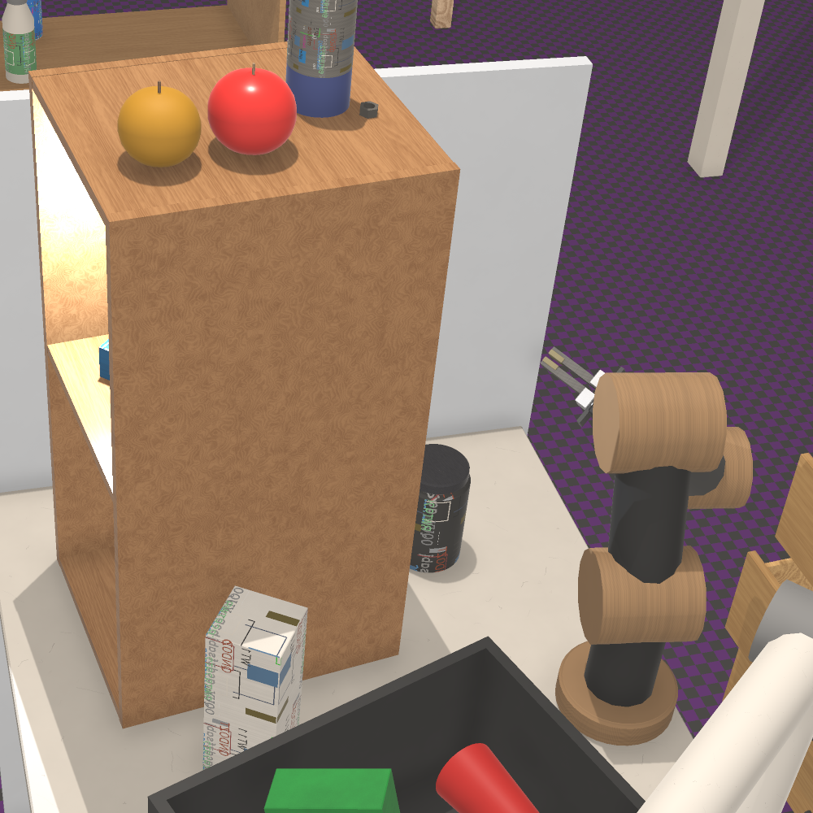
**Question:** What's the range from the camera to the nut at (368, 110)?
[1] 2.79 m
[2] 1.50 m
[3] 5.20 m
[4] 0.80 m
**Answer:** 2

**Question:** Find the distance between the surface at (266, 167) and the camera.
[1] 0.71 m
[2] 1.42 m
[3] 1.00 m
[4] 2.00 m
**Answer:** 2

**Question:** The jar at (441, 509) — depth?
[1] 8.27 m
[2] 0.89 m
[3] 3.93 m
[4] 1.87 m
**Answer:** 4

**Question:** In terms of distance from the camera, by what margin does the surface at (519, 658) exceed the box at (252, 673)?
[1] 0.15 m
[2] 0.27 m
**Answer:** 2

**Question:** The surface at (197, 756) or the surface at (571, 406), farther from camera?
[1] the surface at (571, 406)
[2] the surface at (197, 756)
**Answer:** 1

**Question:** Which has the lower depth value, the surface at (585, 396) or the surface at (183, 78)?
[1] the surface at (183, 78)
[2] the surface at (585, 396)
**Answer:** 1

